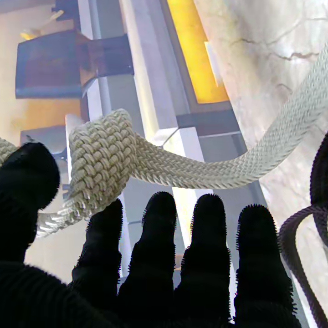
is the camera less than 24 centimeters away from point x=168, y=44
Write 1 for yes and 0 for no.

0

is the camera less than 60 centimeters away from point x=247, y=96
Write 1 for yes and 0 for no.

1

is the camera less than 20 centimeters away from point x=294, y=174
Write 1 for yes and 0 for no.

0

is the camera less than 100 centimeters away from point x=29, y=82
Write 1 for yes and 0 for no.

1

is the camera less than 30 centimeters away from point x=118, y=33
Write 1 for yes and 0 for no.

0

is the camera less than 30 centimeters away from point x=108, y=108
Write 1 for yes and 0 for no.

0

